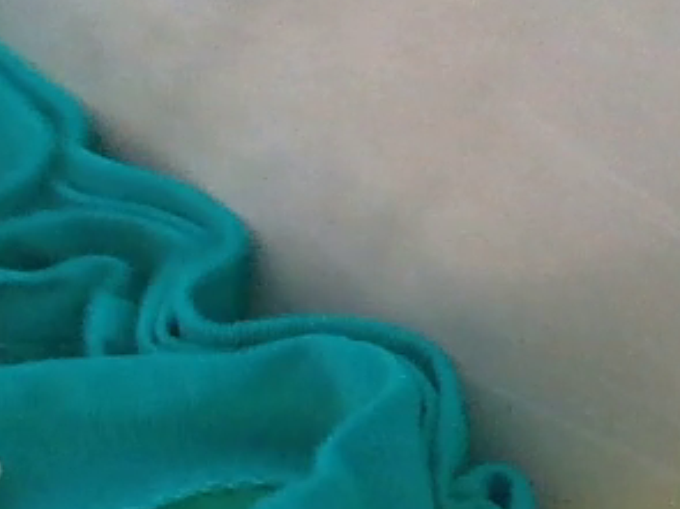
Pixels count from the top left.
[request] Camera distance of the spot at pixel column 74, row 399?
[reply] 9.7 centimetres
[request] What's the camera's distance to the spot at pixel column 220, row 316?
[reply] 10.6 centimetres
[request] Depth of the spot at pixel column 459, row 300 from the viewer?
[reply] 9.0 centimetres
[request] what is distance of the spot at pixel column 561, row 346 to the camera
[reply] 8.3 centimetres
[request] Is the separation between the spot at pixel column 625, row 213 and the camera under 4 centimetres?
[reply] No
[request] depth of the spot at pixel column 508, row 443
[reply] 9.1 centimetres
